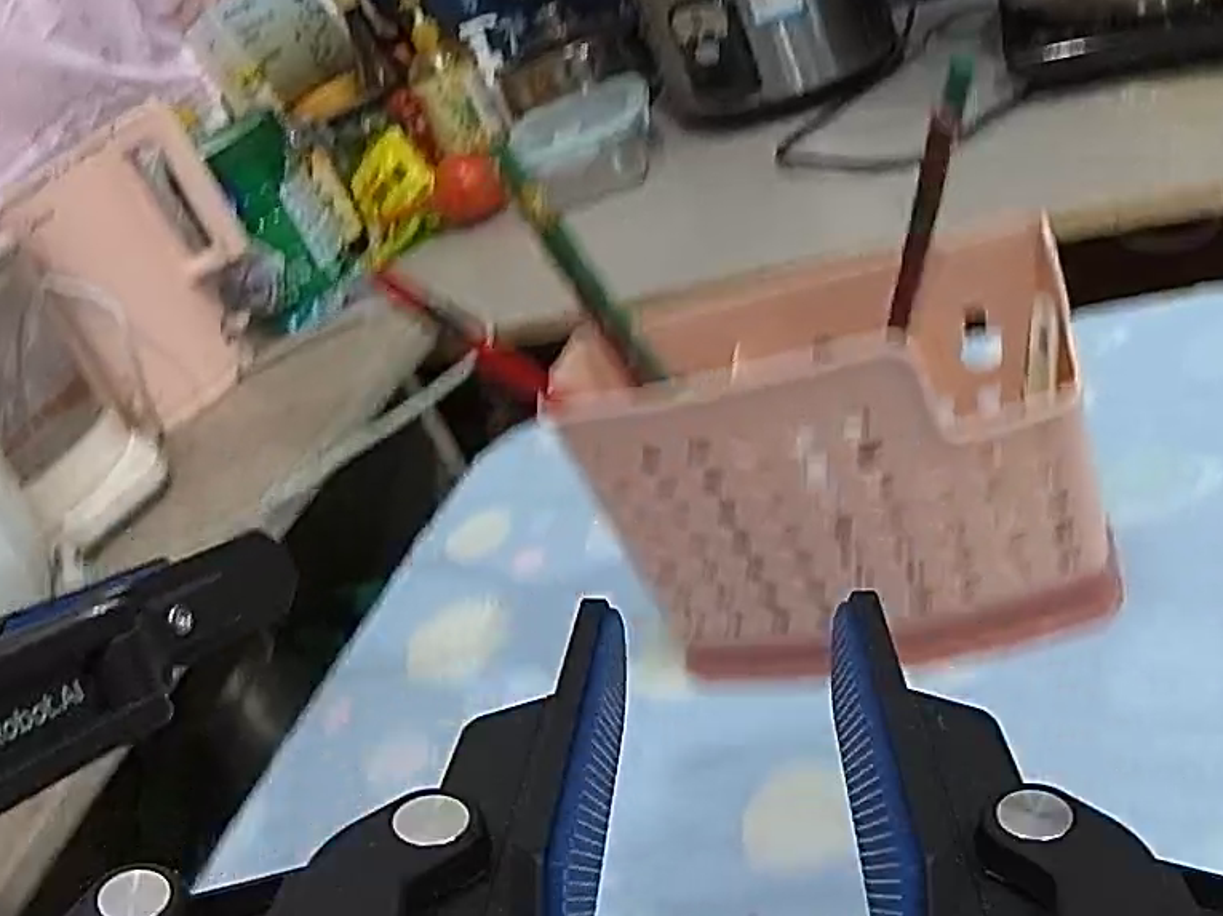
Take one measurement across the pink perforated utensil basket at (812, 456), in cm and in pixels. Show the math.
Physical span ≈ 17.8 cm
Opposite edges: (608, 520), (1083, 418)
Apparent span = √((1083 − 608)² + (520 − 418)²) = 486 px
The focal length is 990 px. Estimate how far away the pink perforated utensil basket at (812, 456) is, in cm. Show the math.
Depth = focal length × physical span / apparent span = 990 × 17.8 / 486 = 36.3 cm
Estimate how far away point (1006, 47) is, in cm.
76.6
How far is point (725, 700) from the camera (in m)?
0.40
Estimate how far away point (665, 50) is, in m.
0.91
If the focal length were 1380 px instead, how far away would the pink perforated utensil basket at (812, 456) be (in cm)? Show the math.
Depth = focal length × physical span / apparent span = 1380 × 17.8 / 486 = 50.5 cm
